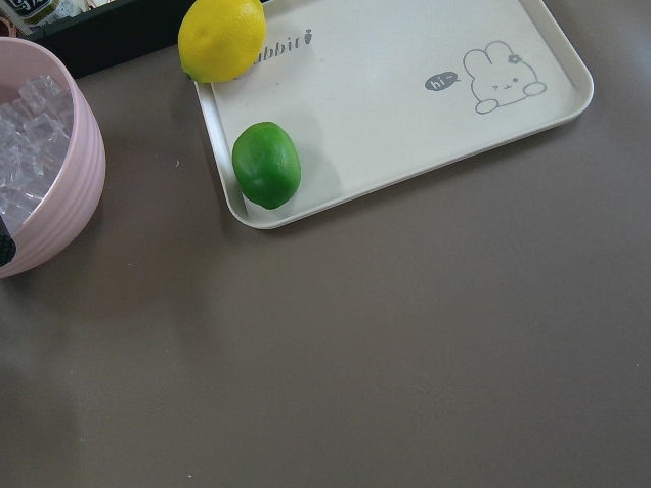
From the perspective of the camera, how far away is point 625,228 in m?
0.346

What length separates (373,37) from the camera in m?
0.434

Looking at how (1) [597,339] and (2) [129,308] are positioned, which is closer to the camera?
(1) [597,339]

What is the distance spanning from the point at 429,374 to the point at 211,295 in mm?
178

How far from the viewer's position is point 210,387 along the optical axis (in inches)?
14.04

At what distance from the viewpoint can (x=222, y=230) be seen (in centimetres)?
39.7

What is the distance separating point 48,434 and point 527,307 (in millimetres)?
373

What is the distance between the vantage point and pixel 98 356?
37.9 cm

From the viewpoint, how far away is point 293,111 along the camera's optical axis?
0.422 meters

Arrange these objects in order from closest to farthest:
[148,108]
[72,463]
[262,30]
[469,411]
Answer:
[469,411] < [72,463] < [262,30] < [148,108]

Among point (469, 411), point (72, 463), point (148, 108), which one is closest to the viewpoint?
point (469, 411)

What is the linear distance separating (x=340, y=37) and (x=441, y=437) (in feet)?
1.143

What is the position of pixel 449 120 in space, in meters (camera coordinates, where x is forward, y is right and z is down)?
(0.395, 0.103, -0.103)

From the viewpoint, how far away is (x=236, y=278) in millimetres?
381

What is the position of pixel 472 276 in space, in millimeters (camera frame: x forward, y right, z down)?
(352, 109, 24)

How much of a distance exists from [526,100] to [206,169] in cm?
27.6

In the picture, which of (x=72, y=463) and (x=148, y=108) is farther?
(x=148, y=108)

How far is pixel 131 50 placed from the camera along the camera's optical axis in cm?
46.6

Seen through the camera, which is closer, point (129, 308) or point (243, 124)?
point (129, 308)

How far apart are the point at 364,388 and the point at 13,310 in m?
0.304

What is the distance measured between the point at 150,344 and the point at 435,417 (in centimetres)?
22.2

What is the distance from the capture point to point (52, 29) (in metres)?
0.437

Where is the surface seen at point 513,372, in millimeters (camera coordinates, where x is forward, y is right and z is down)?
(327, 129, 89)
